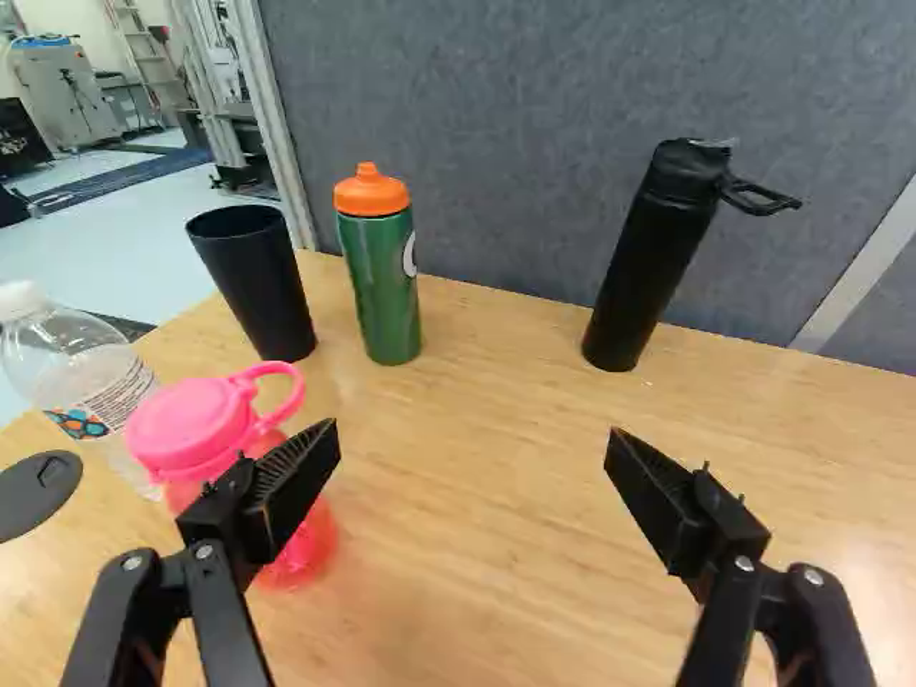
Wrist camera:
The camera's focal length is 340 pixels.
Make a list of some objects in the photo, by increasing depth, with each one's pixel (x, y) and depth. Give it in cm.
1. pink water bottle: [188, 432], 16.6 cm
2. black water bottle: [671, 211], 30.6 cm
3. green bottle: [377, 235], 32.4 cm
4. black cup: [246, 251], 32.7 cm
5. metal ladder: [156, 70], 472.2 cm

